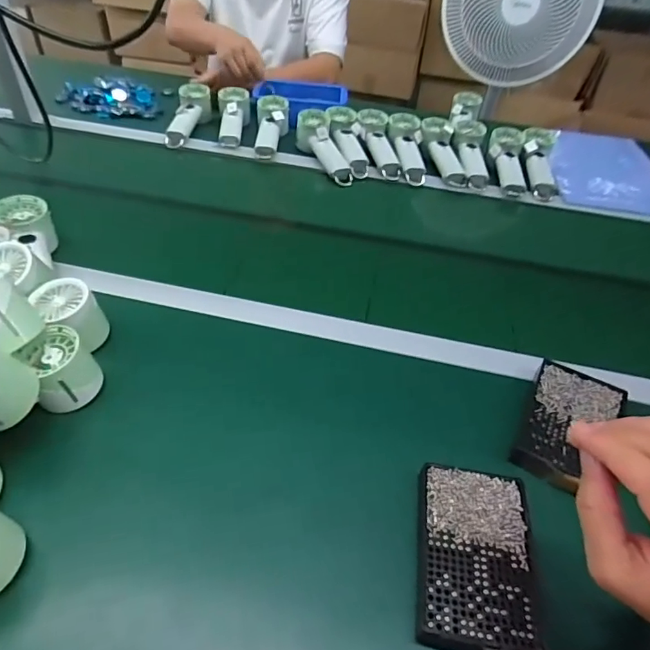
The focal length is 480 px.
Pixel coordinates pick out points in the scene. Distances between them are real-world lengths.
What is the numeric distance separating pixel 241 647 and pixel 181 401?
0.26 metres

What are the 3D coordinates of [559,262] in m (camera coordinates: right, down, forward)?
(0.571, -0.153, 1.167)

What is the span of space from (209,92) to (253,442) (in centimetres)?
83.1

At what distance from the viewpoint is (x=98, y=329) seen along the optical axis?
1.755ft

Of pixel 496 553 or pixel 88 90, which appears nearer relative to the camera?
pixel 496 553

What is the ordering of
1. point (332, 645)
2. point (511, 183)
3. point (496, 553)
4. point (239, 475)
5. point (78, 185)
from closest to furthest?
point (496, 553) < point (332, 645) < point (239, 475) < point (511, 183) < point (78, 185)

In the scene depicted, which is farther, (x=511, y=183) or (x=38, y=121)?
(x=38, y=121)

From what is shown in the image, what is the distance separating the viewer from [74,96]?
111.0 cm

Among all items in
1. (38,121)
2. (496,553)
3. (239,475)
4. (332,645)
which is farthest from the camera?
(38,121)

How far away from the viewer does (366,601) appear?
1.503 feet

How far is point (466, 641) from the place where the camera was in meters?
0.34

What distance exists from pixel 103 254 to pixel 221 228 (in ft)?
1.06

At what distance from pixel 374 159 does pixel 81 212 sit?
77.4 centimetres

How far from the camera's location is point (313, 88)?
43.17 inches

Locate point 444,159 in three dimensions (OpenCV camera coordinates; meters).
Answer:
(0.228, -0.316, 0.915)

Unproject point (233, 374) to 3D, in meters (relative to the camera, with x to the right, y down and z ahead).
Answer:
(-0.105, 0.057, 0.555)

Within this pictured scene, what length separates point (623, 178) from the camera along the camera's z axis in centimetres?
109.1

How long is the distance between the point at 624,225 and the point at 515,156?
1.039 feet

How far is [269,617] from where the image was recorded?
48.3cm

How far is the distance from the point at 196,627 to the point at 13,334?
337mm

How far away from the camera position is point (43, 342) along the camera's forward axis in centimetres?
46.9

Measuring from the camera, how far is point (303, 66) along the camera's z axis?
131.0 cm

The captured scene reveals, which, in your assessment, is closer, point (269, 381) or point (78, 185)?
point (269, 381)
